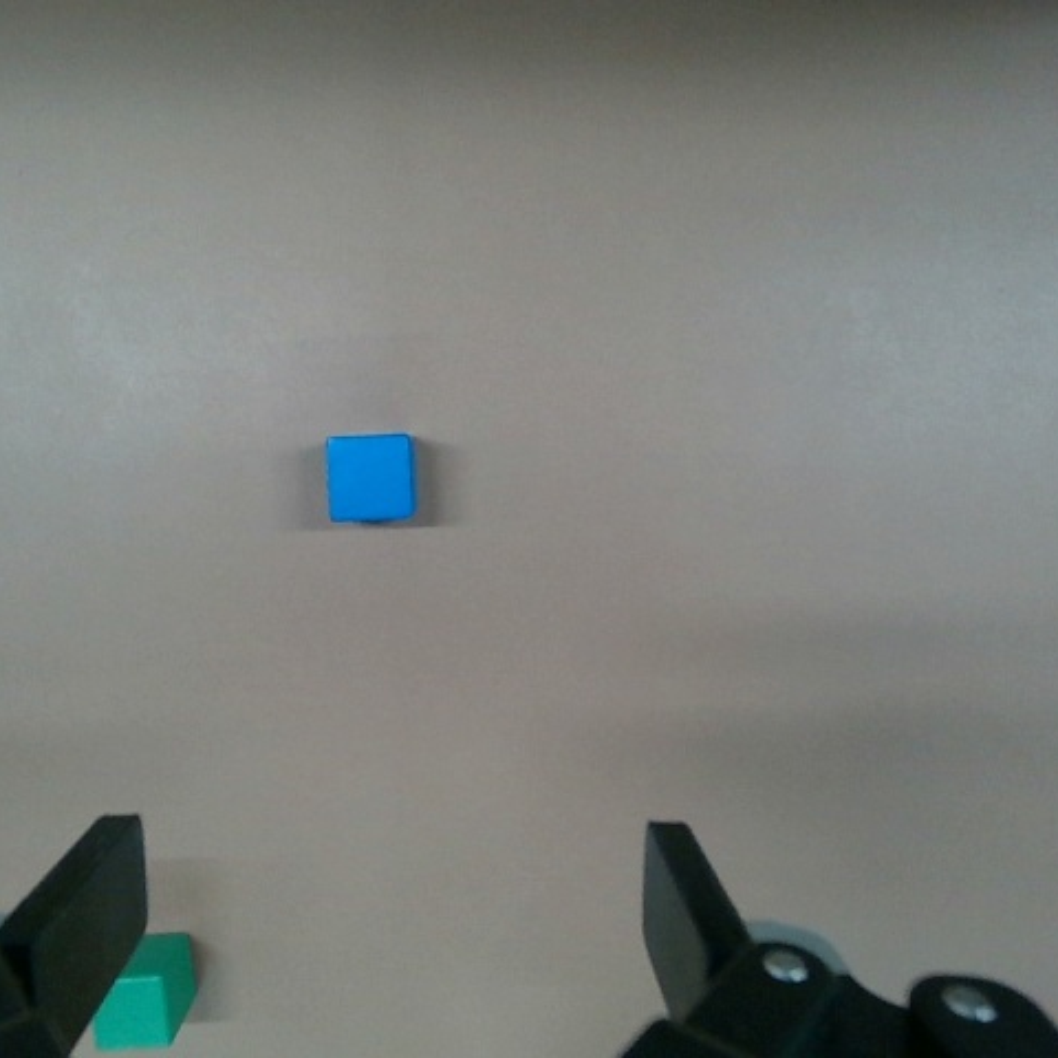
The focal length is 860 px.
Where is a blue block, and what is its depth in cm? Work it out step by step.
Pixel: (369, 463)
Edge pixels: (327, 478), (415, 478)
Apparent size = 415 - 327 = 88 px
Actual size ≈ 5.1 cm
Distance = focal length × actual size / apparent size = 860 × 5.1 / 88 = 49.8 cm
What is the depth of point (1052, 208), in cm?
51.9
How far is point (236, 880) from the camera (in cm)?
57.2
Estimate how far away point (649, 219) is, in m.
0.525
